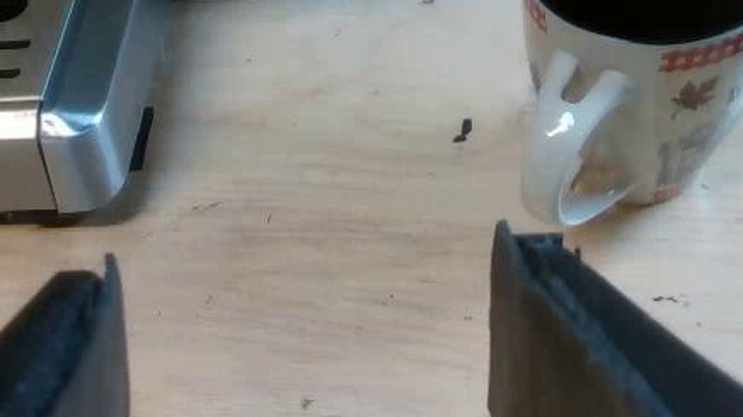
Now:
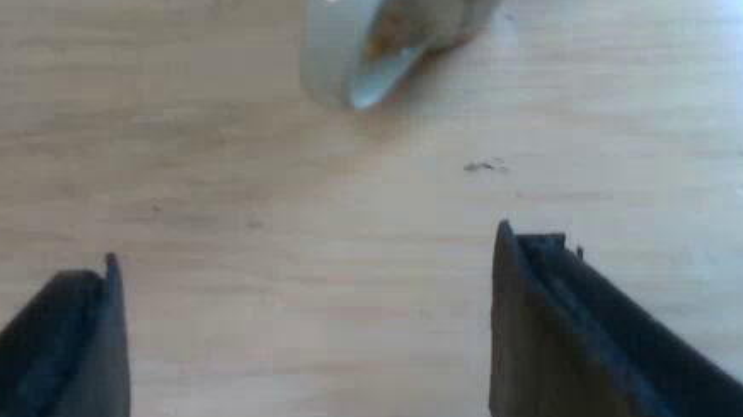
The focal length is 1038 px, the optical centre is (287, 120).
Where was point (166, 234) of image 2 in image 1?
[398, 316]
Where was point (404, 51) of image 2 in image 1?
[609, 193]
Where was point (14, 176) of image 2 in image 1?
[287, 258]
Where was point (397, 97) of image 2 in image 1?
[601, 234]
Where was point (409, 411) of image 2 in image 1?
out of view
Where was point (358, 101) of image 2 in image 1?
[566, 218]
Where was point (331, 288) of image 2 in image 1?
hidden
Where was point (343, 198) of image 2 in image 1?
hidden
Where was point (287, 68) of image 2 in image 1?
[510, 205]
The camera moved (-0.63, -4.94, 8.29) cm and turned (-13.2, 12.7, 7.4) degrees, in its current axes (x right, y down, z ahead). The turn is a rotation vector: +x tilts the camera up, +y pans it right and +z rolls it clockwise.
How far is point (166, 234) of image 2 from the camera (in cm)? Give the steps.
In image 1: (398, 316)
Lens distortion: small
With the camera's turn undone = (398, 316) rotated by (13.2, -12.7, -7.4) degrees = (175, 73)
Disparity in y = 73 − 234 = -161 px
Pixels from centre = 73 − 120 = -47 px
Depth = (focal length × move down − pixels from centre × move ahead) / disparity = (1038 × (-4.94) − (-47) × 8.29) / (-161) = (-5127.72 − (-389.63)) / (-161) = -4738.09 / (-161) = 29.4 cm
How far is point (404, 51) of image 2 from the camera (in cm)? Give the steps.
In image 1: (609, 193)
Lens distortion: small
With the camera's turn undone = (609, 193) rotated by (13.2, -12.7, -7.4) degrees = (363, -73)
Disparity in y = -73 − 51 = -124 px
Pixels from centre = -73 − 120 = -193 px
Depth = (focal length × move down − pixels from centre × move ahead) / disparity = (1038 × (-4.94) − (-193) × 8.29) / (-124) = (-5127.72 − (-1599.97)) / (-124) = -3527.75 / (-124) = 28.4 cm
